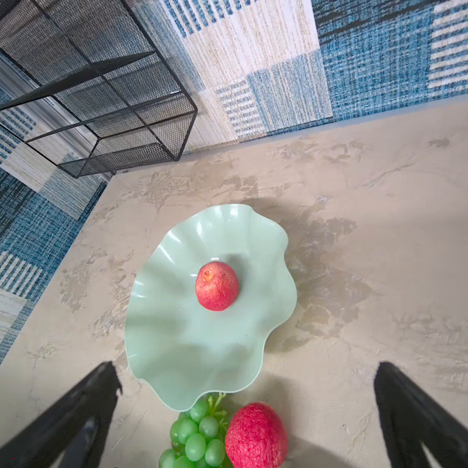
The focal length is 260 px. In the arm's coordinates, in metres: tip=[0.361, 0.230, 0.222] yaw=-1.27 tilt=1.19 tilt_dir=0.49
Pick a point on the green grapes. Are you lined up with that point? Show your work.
Green grapes: at (196, 438)
Spot straight below the gripper: (342, 426)
Gap right in the picture ≈ -0.118 m
Gap up in the picture ≈ -0.006 m
Picture right, in the arm's axes = (cos(yaw), sin(yaw)) = (cos(-1.27), sin(-1.27)) = (0.296, -0.955)
Picture up, in the arm's axes = (-sin(yaw), cos(yaw)) = (0.955, 0.296)
Move = gap right × picture right + gap up × picture up = -0.118 × (0.296, -0.955) + (-0.006) × (0.955, 0.296) = (-0.041, 0.111) m
Target = tip + move = (0.361, 0.230) + (-0.041, 0.111) = (0.320, 0.341) m
Length of the move = √((-0.041)² + 0.111²) = 0.118 m
Lined up (within 0.02 m)? 0.118 ≥ 0.02, so no
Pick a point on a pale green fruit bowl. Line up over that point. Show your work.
Pale green fruit bowl: at (184, 356)
Spot straight below the gripper: (342, 426)
Gap right in the picture ≈ -0.168 m
Gap up in the picture ≈ 0.072 m
Picture right, in the arm's axes = (cos(yaw), sin(yaw)) = (cos(-1.27), sin(-1.27)) = (0.296, -0.955)
Picture up, in the arm's axes = (-sin(yaw), cos(yaw)) = (0.955, 0.296)
Move = gap right × picture right + gap up × picture up = -0.168 × (0.296, -0.955) + 0.072 × (0.955, 0.296) = (0.019, 0.182) m
Target = tip + move = (0.361, 0.230) + (0.019, 0.182) = (0.380, 0.412) m
Length of the move = √(0.019² + 0.182²) = 0.183 m
Already lined up (within 0.02 m)? 0.183 ≥ 0.02, so no
